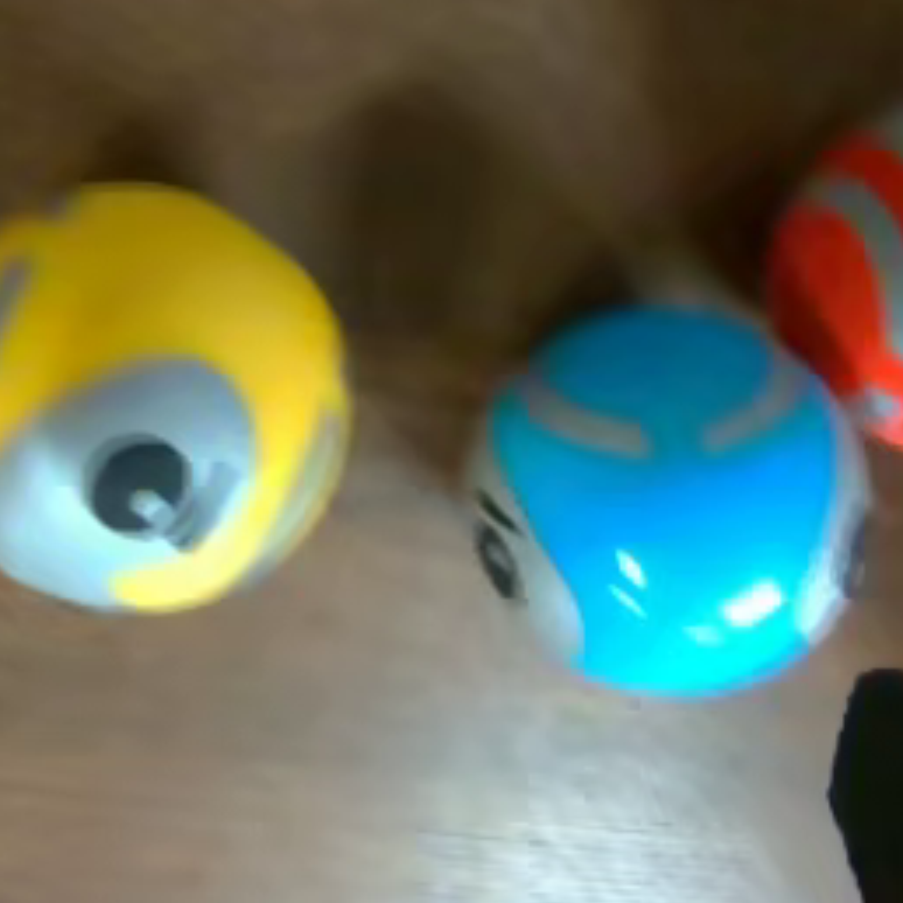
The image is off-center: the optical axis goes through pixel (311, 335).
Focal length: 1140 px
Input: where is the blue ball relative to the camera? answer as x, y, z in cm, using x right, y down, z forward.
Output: (4.9, 2.1, 15.4)
